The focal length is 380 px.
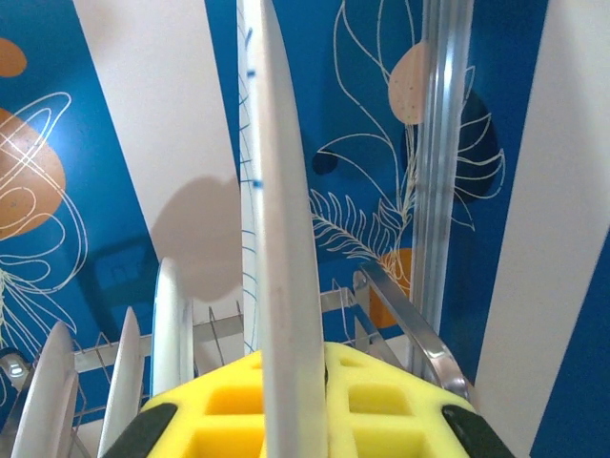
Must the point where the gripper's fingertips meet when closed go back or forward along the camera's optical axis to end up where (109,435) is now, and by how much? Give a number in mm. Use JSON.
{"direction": "forward", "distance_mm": 131}

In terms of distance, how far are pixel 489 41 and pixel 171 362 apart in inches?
17.34

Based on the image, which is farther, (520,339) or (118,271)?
(118,271)

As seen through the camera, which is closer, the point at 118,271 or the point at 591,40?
the point at 591,40

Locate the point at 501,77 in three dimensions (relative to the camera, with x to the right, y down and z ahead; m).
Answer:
(0.214, -0.163, 0.401)

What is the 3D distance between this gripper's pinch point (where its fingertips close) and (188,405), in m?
0.037

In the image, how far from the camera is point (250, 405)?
7.1 centimetres

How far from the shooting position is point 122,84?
397 millimetres

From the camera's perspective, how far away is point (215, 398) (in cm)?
6.8

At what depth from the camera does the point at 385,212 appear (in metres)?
0.559

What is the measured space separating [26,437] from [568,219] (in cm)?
46.6

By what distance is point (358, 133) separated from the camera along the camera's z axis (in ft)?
1.611

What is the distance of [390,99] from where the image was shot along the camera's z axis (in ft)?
1.580

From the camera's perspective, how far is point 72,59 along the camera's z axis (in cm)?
37.7

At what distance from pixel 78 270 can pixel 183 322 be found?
30.9 cm

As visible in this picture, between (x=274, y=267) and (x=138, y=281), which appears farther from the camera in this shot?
(x=138, y=281)

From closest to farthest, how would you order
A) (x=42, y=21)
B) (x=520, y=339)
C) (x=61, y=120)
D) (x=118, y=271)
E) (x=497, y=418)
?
(x=42, y=21) < (x=61, y=120) < (x=520, y=339) < (x=118, y=271) < (x=497, y=418)

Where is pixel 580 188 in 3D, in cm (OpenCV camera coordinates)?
(25.6, -3.7, 34.1)

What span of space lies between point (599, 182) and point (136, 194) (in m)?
0.477

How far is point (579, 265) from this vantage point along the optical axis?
1.175 ft

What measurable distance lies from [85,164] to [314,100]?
0.905 ft

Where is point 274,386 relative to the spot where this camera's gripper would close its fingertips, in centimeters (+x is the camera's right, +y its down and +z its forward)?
(-0.5, -1.2, -4.3)

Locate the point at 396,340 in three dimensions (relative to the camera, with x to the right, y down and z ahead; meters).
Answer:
(0.172, 0.206, 0.694)

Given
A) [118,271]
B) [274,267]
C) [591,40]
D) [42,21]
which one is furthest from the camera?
[118,271]

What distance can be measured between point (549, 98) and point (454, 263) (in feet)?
0.898

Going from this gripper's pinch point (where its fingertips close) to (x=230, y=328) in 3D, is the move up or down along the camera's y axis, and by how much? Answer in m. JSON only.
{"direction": "down", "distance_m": 0.083}

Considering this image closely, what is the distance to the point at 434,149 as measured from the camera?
50.4 centimetres
